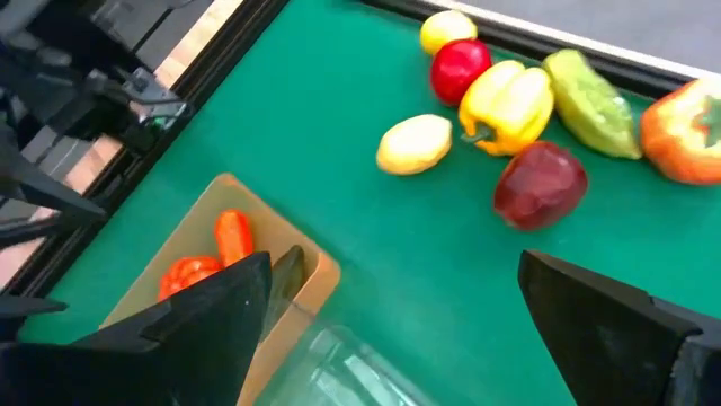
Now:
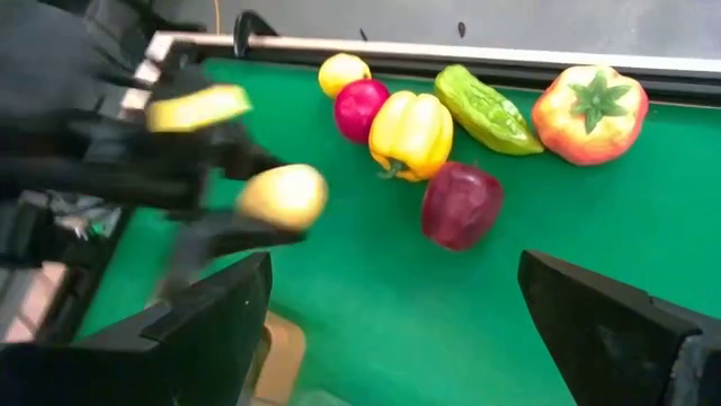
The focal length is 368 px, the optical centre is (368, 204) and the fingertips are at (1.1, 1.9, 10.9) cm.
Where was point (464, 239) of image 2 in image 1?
[536, 220]
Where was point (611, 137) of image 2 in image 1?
out of view
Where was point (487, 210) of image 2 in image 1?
[568, 198]
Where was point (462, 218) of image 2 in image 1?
[543, 196]
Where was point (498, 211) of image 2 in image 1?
[577, 203]
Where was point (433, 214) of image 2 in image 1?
[511, 188]
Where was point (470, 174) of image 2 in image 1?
[562, 157]
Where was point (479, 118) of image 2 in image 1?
[584, 107]
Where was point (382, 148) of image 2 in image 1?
[477, 110]
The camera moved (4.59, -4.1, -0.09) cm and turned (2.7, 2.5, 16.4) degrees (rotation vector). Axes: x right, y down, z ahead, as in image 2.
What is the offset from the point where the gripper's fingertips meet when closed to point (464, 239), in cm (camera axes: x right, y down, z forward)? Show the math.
In image 1: (536, 220)
Lens distortion: small
Corrected for the turn = (536, 220) rotated by (-2.7, -2.5, -16.4) degrees = (517, 192)
Disparity in x = 517 − 464 = 53 px
Pixels from centre = 517 − 368 = 149 px
Depth = (focal length × move right − pixels from centre × move ahead) / disparity = (368 × 4.59 − 149 × (-0.09)) / 53 = (1689.12 − (-13.41)) / 53 = 1702.53 / 53 = 32.1 cm
Right of the camera = (x − centre x) × depth / focal length = (464 − 368) × 32.1 / 368 = 8.4 cm
Down from the camera = (y − centre y) × depth / focal length = (239 − 204) × 32.1 / 368 = 3.1 cm
Offset = (right, down, depth) − fingertips = (8.4, 3.1, 32.1) − (1.1, 1.9, 10.9) = (7.3, 1.2, 21.2) cm
Would closing now pinch that exact spot? no
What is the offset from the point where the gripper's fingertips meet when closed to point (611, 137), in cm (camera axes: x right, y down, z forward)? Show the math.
In image 1: out of view, so can't triangulate
Estimated depth ≈ 27.7 cm
Right of the camera ≈ 18.5 cm
Down from the camera ≈ -5.1 cm
Offset = (right, down, depth) − fingertips = (18.5, -5.1, 27.7) − (1.1, 1.9, 10.9) = (17.4, -7.0, 16.8) cm
Would closing now pinch that exact spot? no
